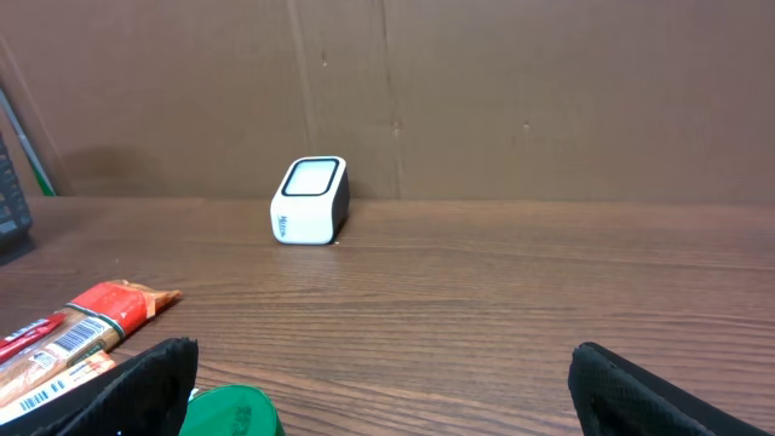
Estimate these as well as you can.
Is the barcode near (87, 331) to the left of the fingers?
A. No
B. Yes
B.
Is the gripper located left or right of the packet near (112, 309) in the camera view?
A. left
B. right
B.
